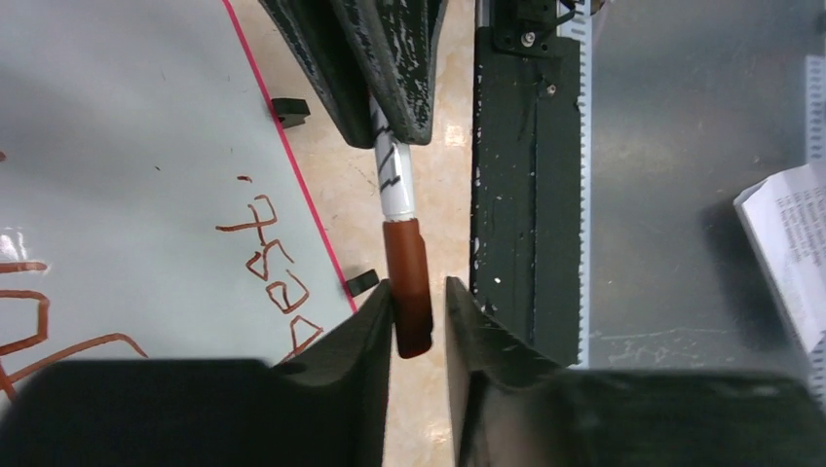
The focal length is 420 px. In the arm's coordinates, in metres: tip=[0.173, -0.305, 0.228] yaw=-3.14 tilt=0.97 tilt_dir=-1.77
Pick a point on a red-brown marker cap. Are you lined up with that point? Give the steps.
Red-brown marker cap: pixel (402, 238)
Going straight down, the gripper lands at: (419, 288)
Gap right in the picture ≈ -0.013 m
Gap up in the picture ≈ 0.016 m
Picture right, in the arm's axes = (cos(yaw), sin(yaw)) = (cos(-3.14), sin(-3.14)) = (-1.000, -0.002)
Picture up, in the arm's axes = (-sin(yaw), cos(yaw)) = (0.002, -1.000)
Move = gap right × picture right + gap up × picture up = -0.013 × (-1.000, -0.002) + 0.016 × (0.002, -1.000) = (0.013, -0.016) m
New position = tip + move = (0.173, -0.305) + (0.013, -0.016) = (0.186, -0.321) m
Distance to move = √(0.013² + (-0.016)²) = 0.021 m
Lined up (within 0.02 m)? 0.021 ≥ 0.02, so no
